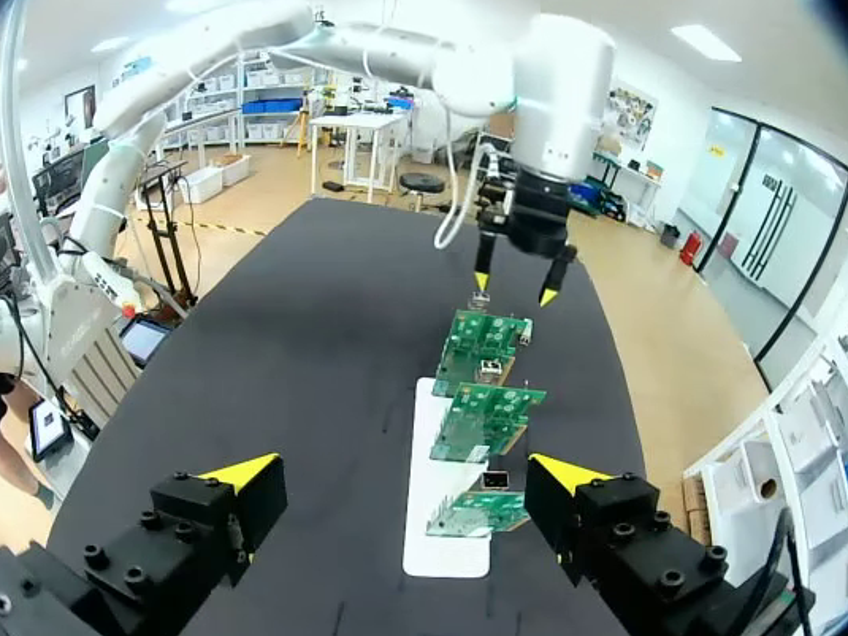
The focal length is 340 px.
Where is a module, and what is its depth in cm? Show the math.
Position in the image: (473, 346)
Endpoints: (442, 351), (513, 362)
Size in pixels = sqrt((513 - 442)^2 + (362 - 351)^2) = 72 px
Actual size ≈ 6.9 cm
Distance from the camera = focal length * actual size / size in pixels = 340 * 6.9 / 72 = 32.6 cm
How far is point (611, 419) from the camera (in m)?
0.405
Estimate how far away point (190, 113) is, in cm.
211.0
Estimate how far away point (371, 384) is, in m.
0.392
